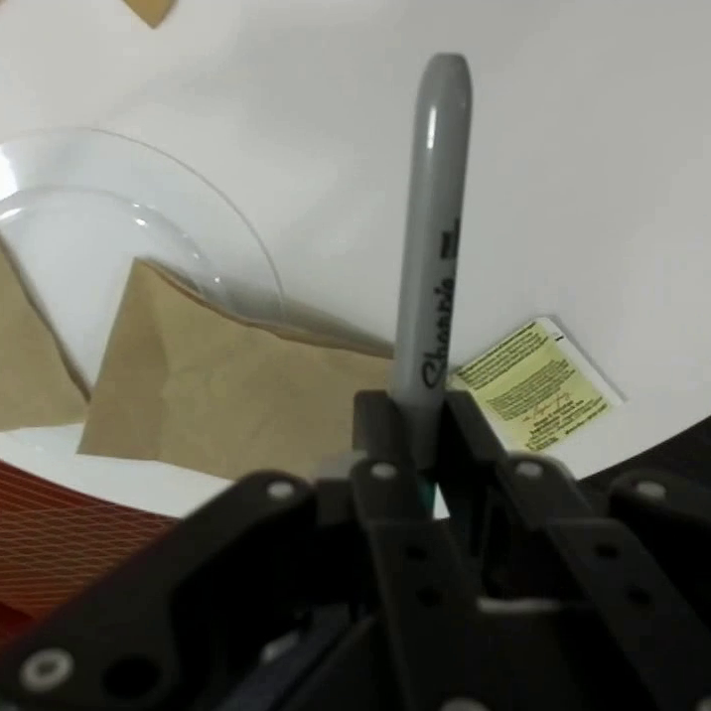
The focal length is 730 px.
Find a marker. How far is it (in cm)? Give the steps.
Pixel: (437, 199)
Edges: (402, 257), (457, 262)
Apparent size = √((457 - 402)² + (262 - 257)²) = 55 px
Real size ≈ 1.1 cm
Distance from the camera = focal length · real size / apparent size = 730 · 1.1 / 55 = 14.6 cm
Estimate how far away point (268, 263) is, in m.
0.331
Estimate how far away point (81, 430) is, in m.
0.382
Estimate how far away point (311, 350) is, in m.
0.336
